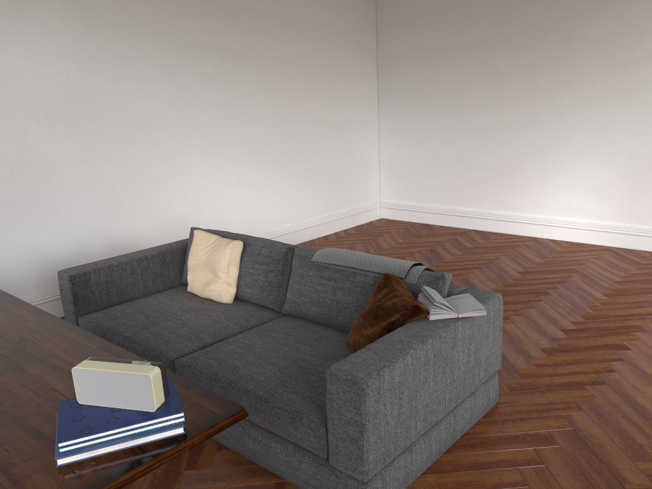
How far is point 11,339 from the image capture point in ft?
7.92

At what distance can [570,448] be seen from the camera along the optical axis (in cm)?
273

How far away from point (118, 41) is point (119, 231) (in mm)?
1644

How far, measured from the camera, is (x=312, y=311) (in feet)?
11.2

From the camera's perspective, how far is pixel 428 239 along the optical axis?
22.3ft

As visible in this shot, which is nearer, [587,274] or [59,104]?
[59,104]

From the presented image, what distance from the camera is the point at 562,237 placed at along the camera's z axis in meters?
6.44

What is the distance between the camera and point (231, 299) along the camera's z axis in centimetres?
381

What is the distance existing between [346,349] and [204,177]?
10.8 feet

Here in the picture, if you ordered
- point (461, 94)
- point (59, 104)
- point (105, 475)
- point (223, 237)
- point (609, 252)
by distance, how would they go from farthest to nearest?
point (461, 94)
point (609, 252)
point (59, 104)
point (223, 237)
point (105, 475)

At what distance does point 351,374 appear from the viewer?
7.20ft

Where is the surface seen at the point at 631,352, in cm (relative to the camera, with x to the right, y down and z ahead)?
(199, 62, 368)

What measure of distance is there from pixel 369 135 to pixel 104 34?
3810 mm

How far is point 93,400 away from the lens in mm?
1723

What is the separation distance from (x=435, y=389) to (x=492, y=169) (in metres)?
4.80

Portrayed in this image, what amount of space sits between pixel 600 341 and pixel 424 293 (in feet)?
5.72

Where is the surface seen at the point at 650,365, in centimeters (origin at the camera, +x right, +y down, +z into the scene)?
(201, 67, 350)

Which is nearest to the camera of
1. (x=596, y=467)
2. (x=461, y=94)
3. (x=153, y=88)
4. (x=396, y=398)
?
(x=396, y=398)

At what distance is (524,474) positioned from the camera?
101 inches

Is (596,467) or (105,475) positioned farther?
(596,467)

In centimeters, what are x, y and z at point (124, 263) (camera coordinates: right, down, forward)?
(-142, 5, 399)

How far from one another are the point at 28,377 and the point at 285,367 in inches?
46.6

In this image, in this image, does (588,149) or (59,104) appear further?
(588,149)
